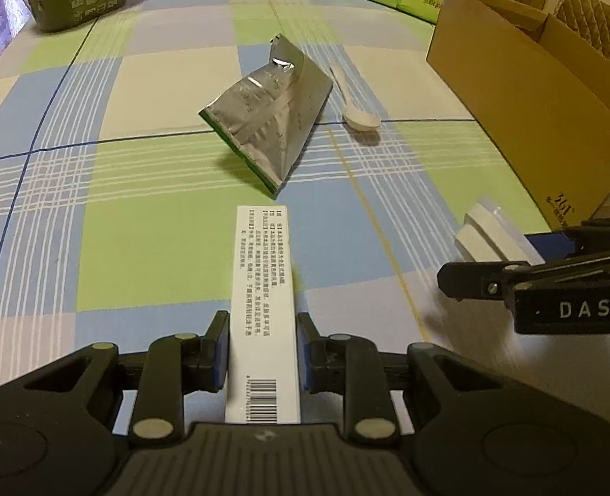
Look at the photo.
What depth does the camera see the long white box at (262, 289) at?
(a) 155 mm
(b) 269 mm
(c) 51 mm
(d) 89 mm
a
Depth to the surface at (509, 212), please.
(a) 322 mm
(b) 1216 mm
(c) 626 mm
a
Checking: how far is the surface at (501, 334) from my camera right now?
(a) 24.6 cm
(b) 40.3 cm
a
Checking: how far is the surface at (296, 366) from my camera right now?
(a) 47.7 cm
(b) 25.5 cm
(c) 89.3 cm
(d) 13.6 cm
d
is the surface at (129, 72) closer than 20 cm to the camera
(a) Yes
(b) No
b
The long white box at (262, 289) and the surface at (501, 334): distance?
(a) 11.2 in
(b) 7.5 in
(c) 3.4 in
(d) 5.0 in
b
